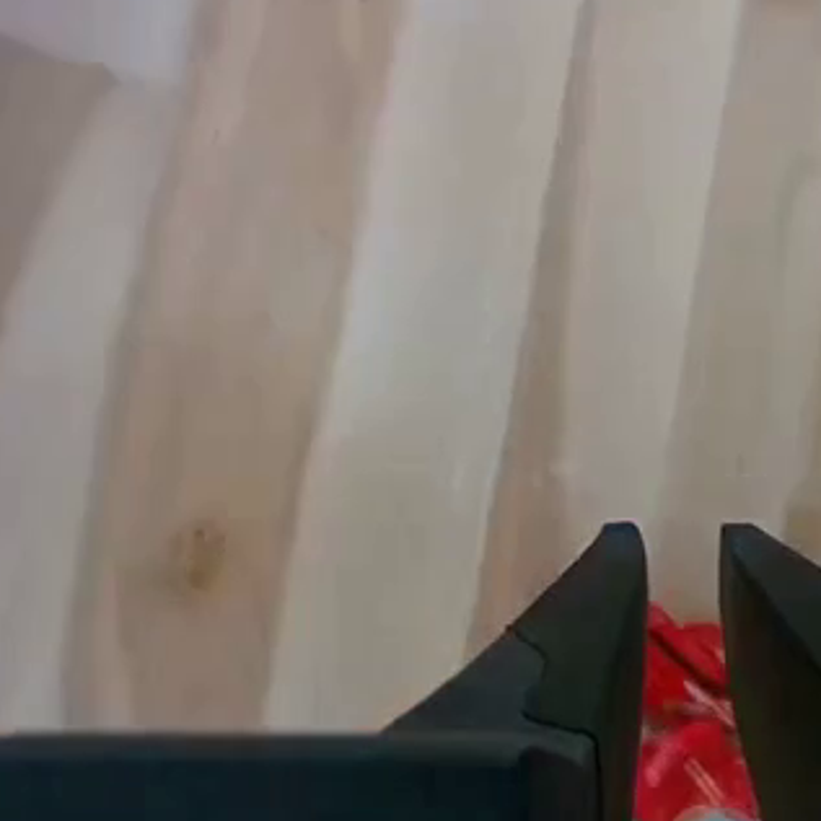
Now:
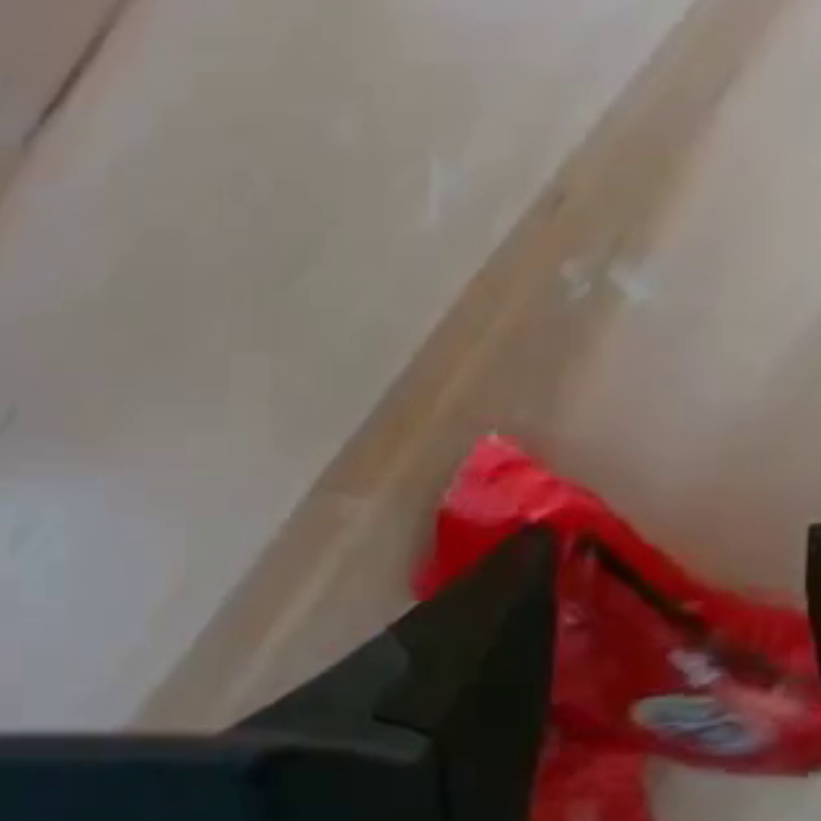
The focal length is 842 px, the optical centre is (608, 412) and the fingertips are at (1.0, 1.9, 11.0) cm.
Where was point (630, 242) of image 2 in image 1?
[552, 450]
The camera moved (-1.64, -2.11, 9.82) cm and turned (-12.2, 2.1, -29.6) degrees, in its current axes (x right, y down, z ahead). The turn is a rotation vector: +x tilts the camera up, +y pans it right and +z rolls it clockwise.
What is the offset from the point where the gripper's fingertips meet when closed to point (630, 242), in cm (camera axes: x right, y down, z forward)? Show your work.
Same point in image 1: (552, 450)
Lens distortion: small
With the camera's turn undone = (552, 450) rotated by (12.2, -2.1, 29.6) degrees = (555, 236)
Parallax in x = 555 - 630 = -75 px
Pixels from centre = 555 - 608 = -53 px
Depth = (focal length * move right - pixels from centre * move ahead) / parallax = (842 * (-1.64) - (-53) * 9.82) / (-75) = (-1380.88 - (-520.46)) / (-75) = -860.42 / (-75) = 11.5 cm
Right of the camera = (x - centre x) * depth / focal length = (630 - 608) * 11.5 / 842 = 0.3 cm
Down from the camera = (y - centre y) * depth / focal length = (242 - 412) * 11.5 / 842 = -2.3 cm
From the fingertips = (right, down, depth) - fingertips = (0.3, -2.3, 11.5) - (1.0, 1.9, 11.0) = (-0.7, -4.2, 0.5) cm
Would the fingertips close on that exact spot? no
